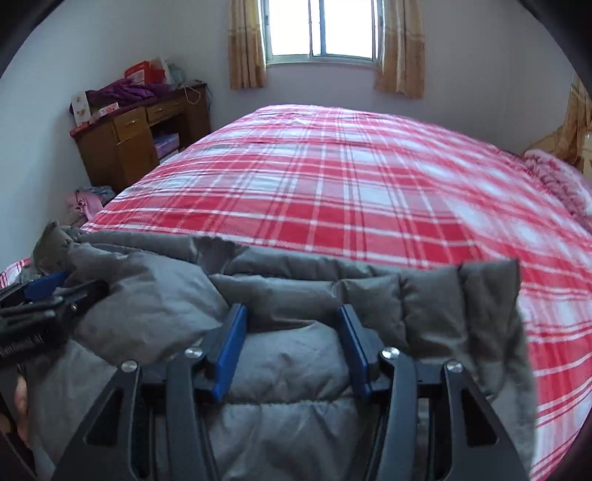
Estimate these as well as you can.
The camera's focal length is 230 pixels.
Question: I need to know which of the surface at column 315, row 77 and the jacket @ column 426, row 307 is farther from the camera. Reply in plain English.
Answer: The surface at column 315, row 77 is the more distant one.

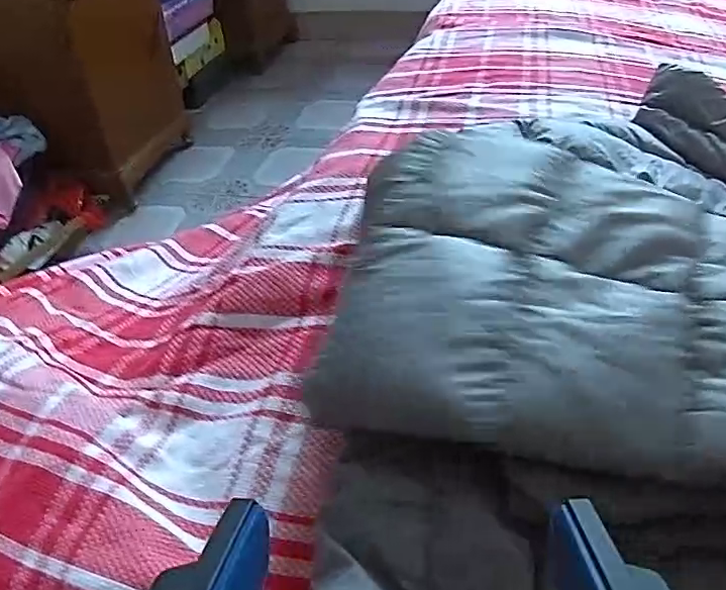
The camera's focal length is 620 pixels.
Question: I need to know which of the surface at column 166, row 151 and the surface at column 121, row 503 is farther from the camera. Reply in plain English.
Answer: The surface at column 166, row 151 is the more distant one.

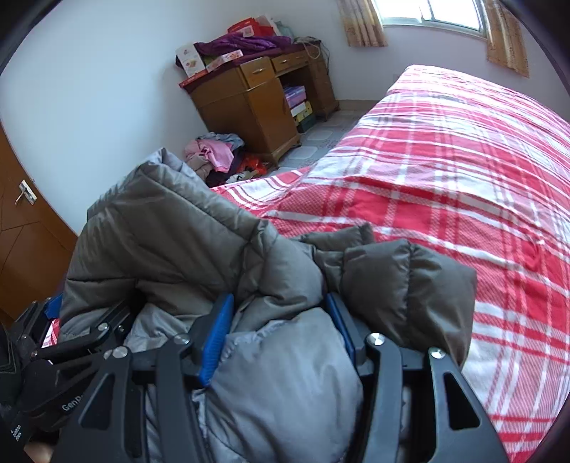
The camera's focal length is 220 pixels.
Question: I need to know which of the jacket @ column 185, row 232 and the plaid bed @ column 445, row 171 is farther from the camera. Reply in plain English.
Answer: The plaid bed is the more distant one.

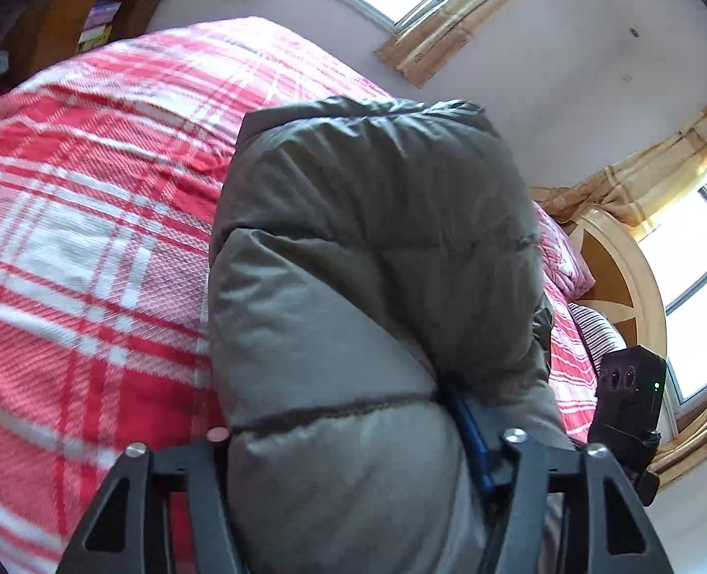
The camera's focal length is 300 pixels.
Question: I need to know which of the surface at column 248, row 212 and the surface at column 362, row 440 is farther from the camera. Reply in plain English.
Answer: The surface at column 248, row 212 is the more distant one.

